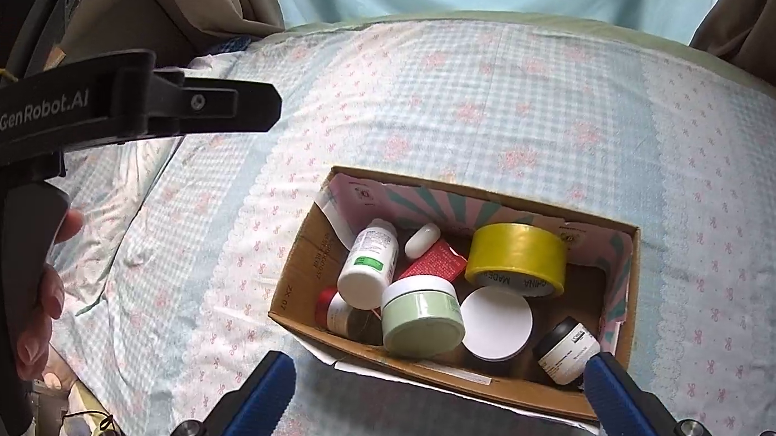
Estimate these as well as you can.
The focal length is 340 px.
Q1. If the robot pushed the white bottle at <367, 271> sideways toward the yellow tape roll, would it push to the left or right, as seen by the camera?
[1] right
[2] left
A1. 1

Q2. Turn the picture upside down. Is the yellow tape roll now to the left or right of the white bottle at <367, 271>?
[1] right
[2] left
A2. 2

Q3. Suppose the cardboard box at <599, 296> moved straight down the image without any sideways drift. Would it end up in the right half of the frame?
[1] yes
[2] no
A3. 1

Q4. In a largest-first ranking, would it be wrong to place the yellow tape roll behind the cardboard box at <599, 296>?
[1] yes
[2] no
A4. 2

